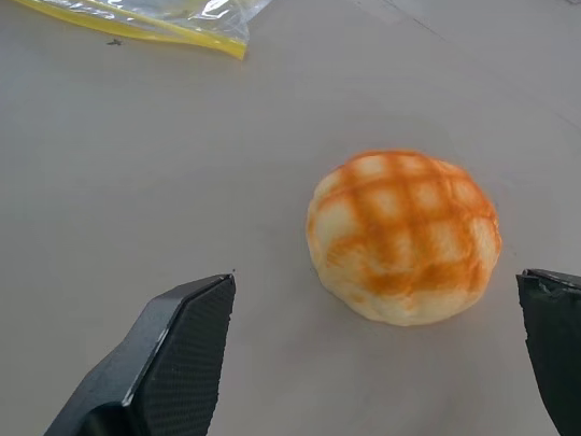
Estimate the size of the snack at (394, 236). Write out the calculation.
Real span ≈ 8.7 cm
Endpoints: (308, 206), (492, 270)
Span in the image = √((492 − 308)² + (270 − 206)²) = 195 px
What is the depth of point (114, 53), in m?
0.268
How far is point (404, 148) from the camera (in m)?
0.268
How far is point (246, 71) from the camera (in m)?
0.281
